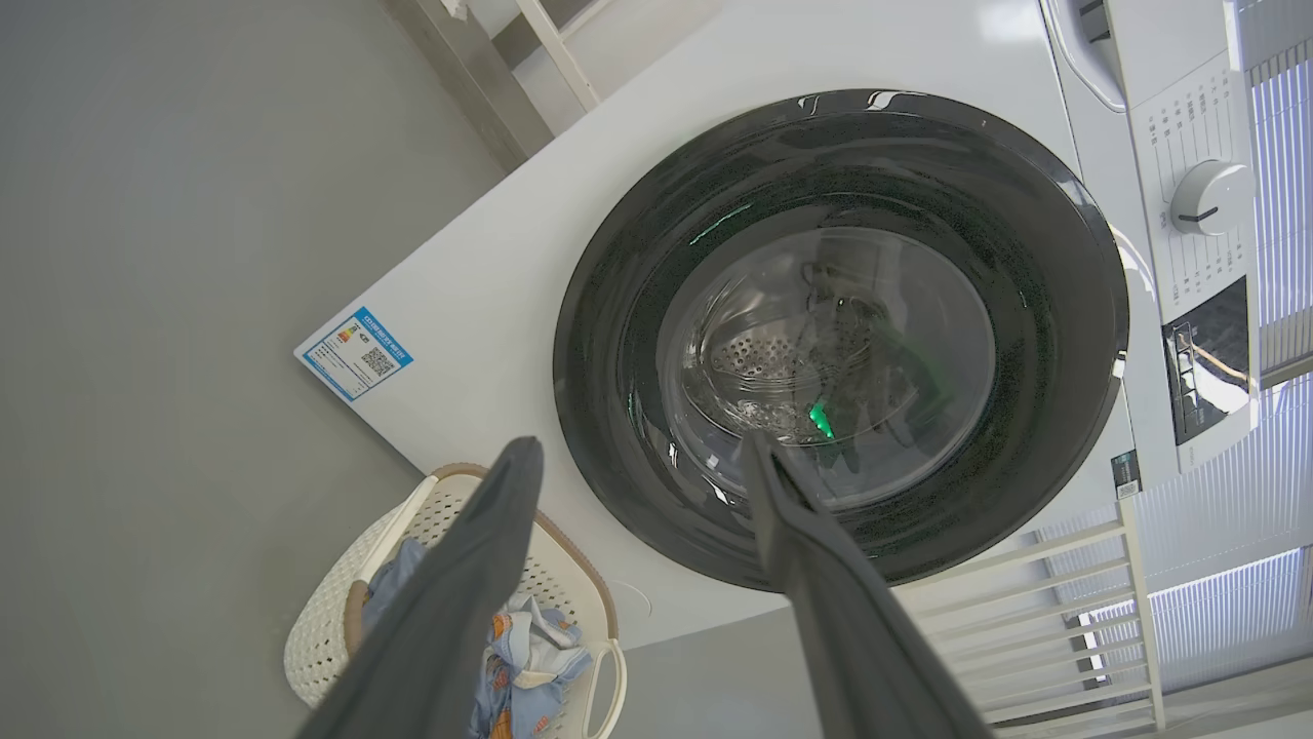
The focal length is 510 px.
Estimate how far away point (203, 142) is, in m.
0.52
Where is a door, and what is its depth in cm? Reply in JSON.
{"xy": [615, 307], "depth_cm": 40.7}
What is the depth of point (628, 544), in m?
0.60
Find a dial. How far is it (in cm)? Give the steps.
Position in the image: (1211, 196)
Edge pixels: (1209, 235), (1213, 159)
Apparent size = sqrt((1213 - 1209)^2 + (235 - 159)^2) = 76 px
Physical size ≈ 5.4 cm
Depth = focal length * physical size / apparent size = 510 * 5.4 / 76 = 36.2 cm
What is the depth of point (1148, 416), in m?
0.45
